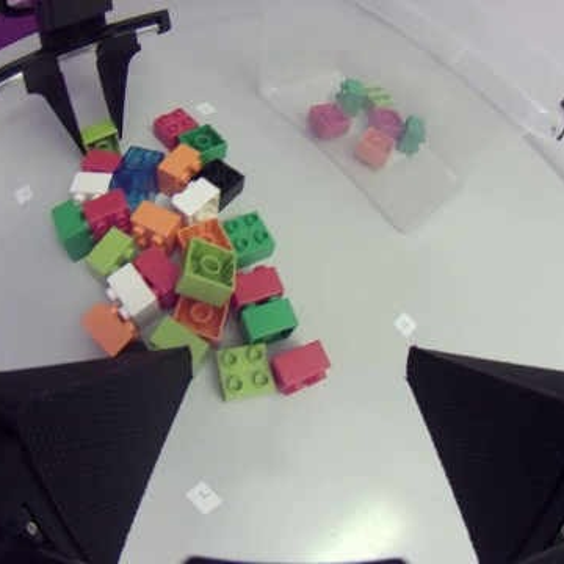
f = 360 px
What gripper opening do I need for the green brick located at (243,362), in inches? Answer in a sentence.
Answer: The span of the green brick located at (243,362) from edge to edge is 1.2 inches.
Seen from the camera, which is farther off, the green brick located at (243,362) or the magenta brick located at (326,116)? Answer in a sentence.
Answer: Between the green brick located at (243,362) and the magenta brick located at (326,116), the one lying at greater depth is the magenta brick.
